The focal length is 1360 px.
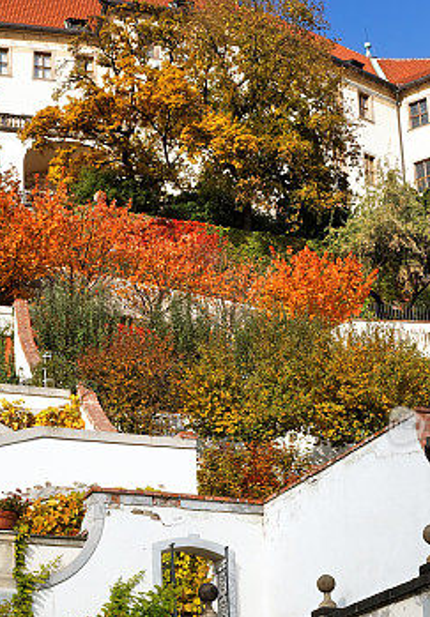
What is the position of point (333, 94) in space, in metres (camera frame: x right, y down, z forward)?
(3.80, -6.84, 44.52)

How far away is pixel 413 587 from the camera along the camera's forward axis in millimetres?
14154

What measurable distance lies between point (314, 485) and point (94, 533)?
3.27 metres

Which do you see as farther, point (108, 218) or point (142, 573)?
point (108, 218)

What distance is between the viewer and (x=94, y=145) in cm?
4447

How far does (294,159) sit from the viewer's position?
4286 cm

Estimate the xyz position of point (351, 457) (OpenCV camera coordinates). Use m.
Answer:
(1.82, 1.98, 18.08)

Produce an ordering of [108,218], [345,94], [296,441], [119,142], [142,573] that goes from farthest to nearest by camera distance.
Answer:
[345,94]
[119,142]
[108,218]
[296,441]
[142,573]

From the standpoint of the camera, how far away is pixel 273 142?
42574 millimetres

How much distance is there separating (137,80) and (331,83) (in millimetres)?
6262

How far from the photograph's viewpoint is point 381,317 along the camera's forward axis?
34.0 metres

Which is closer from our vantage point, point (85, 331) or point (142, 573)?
point (142, 573)

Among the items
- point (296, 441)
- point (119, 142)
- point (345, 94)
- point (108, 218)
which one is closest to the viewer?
point (296, 441)

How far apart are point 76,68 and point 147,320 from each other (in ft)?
56.9

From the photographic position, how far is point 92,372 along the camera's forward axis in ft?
89.1

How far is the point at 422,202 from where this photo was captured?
139ft

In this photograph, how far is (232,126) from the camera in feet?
138

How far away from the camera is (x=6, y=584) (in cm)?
1582

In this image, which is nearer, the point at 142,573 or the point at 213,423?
the point at 142,573

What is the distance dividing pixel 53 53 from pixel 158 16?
11938mm

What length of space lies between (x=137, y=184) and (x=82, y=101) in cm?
317

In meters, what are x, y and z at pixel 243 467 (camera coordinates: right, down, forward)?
(0.51, 2.83, 24.08)

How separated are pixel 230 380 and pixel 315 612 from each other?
38.3 feet
